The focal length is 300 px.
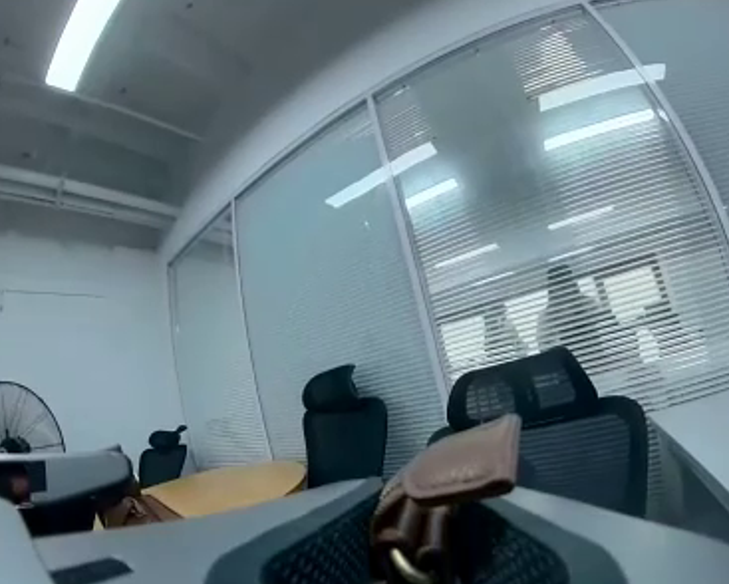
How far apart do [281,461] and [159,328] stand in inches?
68.37

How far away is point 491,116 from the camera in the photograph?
1.035 m

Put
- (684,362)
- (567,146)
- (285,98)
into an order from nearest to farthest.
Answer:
(684,362), (567,146), (285,98)

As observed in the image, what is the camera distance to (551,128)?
899 millimetres

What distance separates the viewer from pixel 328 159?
150.4cm

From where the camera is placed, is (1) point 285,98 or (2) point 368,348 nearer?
(2) point 368,348

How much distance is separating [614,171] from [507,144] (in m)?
0.395

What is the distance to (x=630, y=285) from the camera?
0.708m

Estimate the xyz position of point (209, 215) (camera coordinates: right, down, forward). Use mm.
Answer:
(-1136, -568, 2130)

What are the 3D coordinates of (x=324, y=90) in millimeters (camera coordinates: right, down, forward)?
(-255, -1153, 1598)

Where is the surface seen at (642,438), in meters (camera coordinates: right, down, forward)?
(0.540, 0.279, 0.391)

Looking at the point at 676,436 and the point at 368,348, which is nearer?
the point at 676,436

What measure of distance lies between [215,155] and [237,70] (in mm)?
740

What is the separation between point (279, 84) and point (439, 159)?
143.9 centimetres

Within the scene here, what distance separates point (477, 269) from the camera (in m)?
1.005

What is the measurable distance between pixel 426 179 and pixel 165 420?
2.549 metres

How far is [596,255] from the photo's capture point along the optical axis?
2.555 ft

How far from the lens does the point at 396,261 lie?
1203mm

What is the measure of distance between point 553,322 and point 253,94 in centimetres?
242.8

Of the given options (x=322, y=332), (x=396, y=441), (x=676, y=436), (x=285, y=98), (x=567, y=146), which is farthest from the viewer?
(x=285, y=98)

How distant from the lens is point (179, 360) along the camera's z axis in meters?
2.286

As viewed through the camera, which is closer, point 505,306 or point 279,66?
point 505,306

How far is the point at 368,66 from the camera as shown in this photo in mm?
1442
